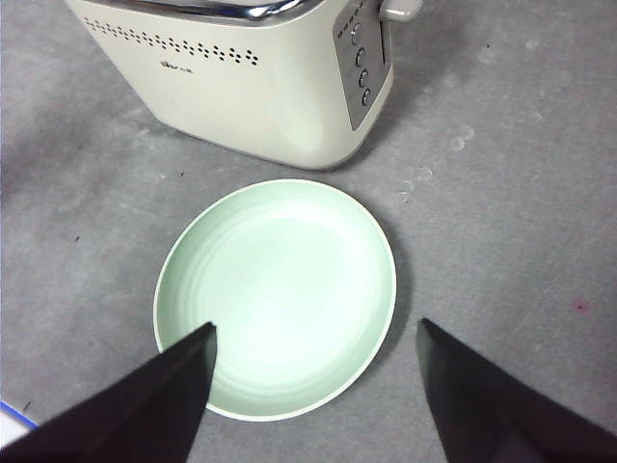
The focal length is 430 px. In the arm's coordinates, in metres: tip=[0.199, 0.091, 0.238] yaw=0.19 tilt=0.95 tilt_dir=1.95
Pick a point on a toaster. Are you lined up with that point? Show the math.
Toaster: pixel (283, 81)
Spot straight below the gripper: (393, 432)
Gap right in the picture ≈ -0.044 m
Gap up in the picture ≈ 0.208 m
Picture right, in the arm's axes = (cos(yaw), sin(yaw)) = (cos(0.19), sin(0.19)) = (0.982, 0.189)
Picture up, in the arm's axes = (-sin(yaw), cos(yaw)) = (-0.189, 0.982)
Move = gap right × picture right + gap up × picture up = -0.044 × (0.982, 0.189) + 0.208 × (-0.189, 0.982) = (-0.083, 0.196) m
New position = tip + move = (0.199, 0.091) + (-0.083, 0.196) = (0.116, 0.287) m
Length of the move = √((-0.083)² + 0.196²) = 0.213 m
Lined up (within 0.02 m)? 0.213 ≥ 0.02, so no
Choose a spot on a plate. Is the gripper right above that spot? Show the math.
Plate: pixel (285, 262)
Spot straight below the gripper: (393, 432)
Gap right in the picture ≈ -0.078 m
Gap up in the picture ≈ 0.132 m
Picture right, in the arm's axes = (cos(yaw), sin(yaw)) = (cos(0.19), sin(0.19)) = (0.982, 0.189)
Picture up, in the arm's axes = (-sin(yaw), cos(yaw)) = (-0.189, 0.982)
Move = gap right × picture right + gap up × picture up = -0.078 × (0.982, 0.189) + 0.132 × (-0.189, 0.982) = (-0.102, 0.115) m
New position = tip + move = (0.199, 0.091) + (-0.102, 0.115) = (0.097, 0.206) m
Length of the move = √((-0.102)² + 0.115²) = 0.154 m
Lined up (within 0.02 m)? 0.154 ≥ 0.02, so no
